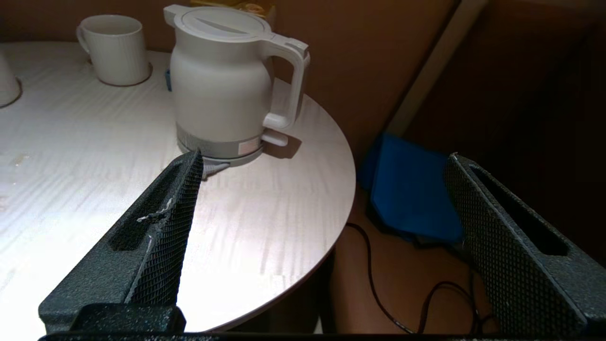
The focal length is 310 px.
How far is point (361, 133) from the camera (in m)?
0.90
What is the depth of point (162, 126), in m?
0.49
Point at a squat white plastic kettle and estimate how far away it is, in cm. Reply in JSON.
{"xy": [222, 80], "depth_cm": 35.8}
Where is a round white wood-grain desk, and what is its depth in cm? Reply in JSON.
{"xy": [95, 189], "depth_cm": 38.9}
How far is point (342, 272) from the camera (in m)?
0.74
